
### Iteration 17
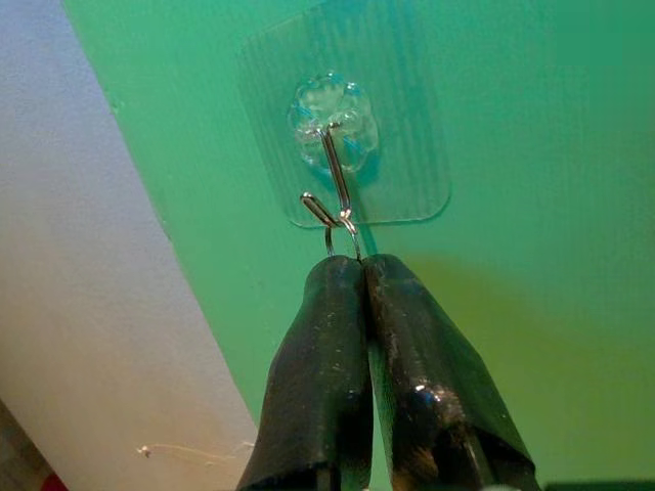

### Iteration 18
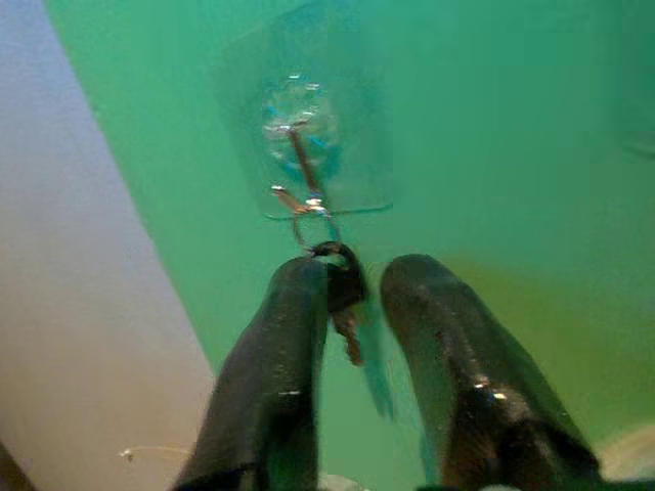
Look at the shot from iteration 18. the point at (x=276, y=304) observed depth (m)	0.08
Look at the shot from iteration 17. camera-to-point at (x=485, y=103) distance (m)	0.09
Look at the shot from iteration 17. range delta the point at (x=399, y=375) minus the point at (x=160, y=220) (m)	-0.11
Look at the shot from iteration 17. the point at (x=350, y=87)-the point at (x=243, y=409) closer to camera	point at (x=350, y=87)
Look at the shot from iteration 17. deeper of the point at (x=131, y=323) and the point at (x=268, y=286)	point at (x=131, y=323)
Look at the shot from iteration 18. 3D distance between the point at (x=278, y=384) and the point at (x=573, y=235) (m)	0.07
